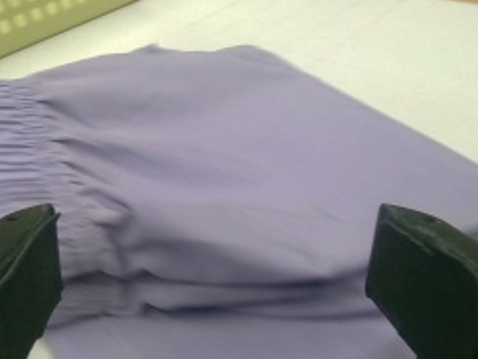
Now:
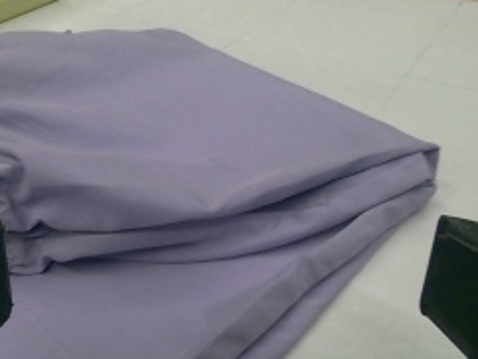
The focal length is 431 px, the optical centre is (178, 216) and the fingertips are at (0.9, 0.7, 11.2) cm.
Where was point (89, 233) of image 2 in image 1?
[192, 284]
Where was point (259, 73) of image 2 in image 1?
[357, 106]
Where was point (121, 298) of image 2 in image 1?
[221, 353]
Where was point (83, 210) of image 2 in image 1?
[189, 260]
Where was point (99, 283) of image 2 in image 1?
[198, 333]
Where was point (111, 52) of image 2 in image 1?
[202, 76]
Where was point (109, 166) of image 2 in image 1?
[214, 214]
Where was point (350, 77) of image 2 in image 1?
[453, 111]
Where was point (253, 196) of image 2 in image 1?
[367, 258]
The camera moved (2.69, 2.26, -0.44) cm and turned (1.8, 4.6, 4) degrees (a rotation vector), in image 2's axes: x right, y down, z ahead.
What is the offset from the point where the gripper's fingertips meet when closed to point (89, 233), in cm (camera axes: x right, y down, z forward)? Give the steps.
In image 1: (192, 284)
Lens distortion: small
With the camera's turn undone = (192, 284) rotated by (-1.8, -4.6, -4) degrees = (163, 298)
Parallax in x = 163 - 89 = 74 px
Pixels from centre = 163 - 178 = -15 px
Depth = (focal length · move right - pixels from centre · move ahead) / parallax = (431 · 2.69 - (-15) · (-0.44)) / 74 = (1159.39 - 6.6) / 74 = 1152.79 / 74 = 15.6 cm
Right of the camera = (x - centre x) · depth / focal length = (89 - 178) · 15.6 / 431 = -3.2 cm
Down from the camera = (y - centre y) · depth / focal length = (233 - 216) · 15.6 / 431 = 0.6 cm
Offset = (right, down, depth) - fingertips = (-3.2, 0.6, 15.6) - (0.9, 0.7, 11.2) = (-4.1, -0.1, 4.4) cm
Between the fingers? no
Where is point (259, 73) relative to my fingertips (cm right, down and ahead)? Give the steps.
In image 1: (357, 106)
Lens distortion: small
With the camera's turn undone = (357, 106) rotated by (-1.8, -4.6, -4) degrees = (309, 113)
Parallax in x = 309 - 259 = 50 px
Pixels from centre = 309 - 178 = 131 px
Depth = (focal length · move right - pixels from centre · move ahead) / parallax = (431 · 2.69 - 131 · (-0.44)) / 50 = (1159.39 - (-57.64)) / 50 = 1217.03 / 50 = 24.3 cm
Right of the camera = (x - centre x) · depth / focal length = (259 - 178) · 24.3 / 431 = 4.6 cm
Down from the camera = (y - centre y) · depth / focal length = (73 - 216) · 24.3 / 431 = -8.1 cm
Offset = (right, down, depth) - fingertips = (4.6, -8.1, 24.3) - (0.9, 0.7, 11.2) = (3.7, -8.8, 13.1) cm
Between the fingers? no
